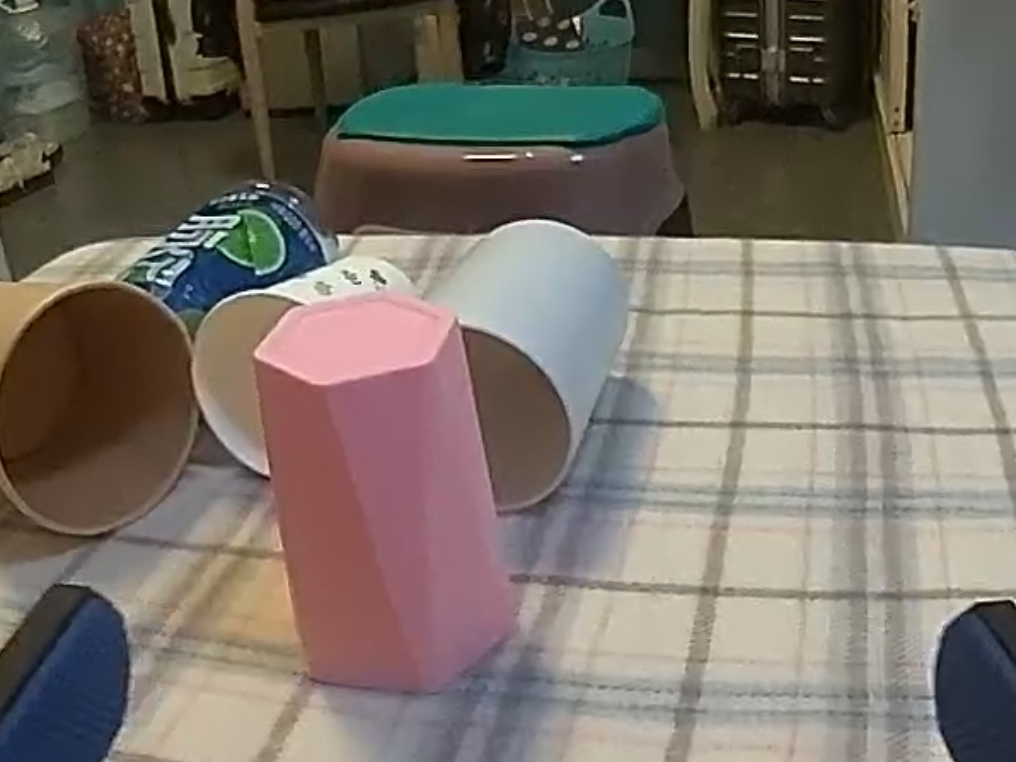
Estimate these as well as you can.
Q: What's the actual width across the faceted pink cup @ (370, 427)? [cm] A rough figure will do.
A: To grasp the faceted pink cup @ (370, 427), the gripper must open about 6 cm.
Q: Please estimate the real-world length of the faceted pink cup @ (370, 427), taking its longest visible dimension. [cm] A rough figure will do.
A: Physically, the faceted pink cup @ (370, 427) is about 11 cm in length.
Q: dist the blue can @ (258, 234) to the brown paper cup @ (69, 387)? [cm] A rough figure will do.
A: The real-world distance between the blue can @ (258, 234) and the brown paper cup @ (69, 387) is approximately 10 cm.
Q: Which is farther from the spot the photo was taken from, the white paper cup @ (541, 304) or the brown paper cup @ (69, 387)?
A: Of the pair the white paper cup @ (541, 304) and the brown paper cup @ (69, 387), the one farther out is the brown paper cup.
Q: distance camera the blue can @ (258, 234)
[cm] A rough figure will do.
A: From the lens, the blue can @ (258, 234) is about 43 cm away.
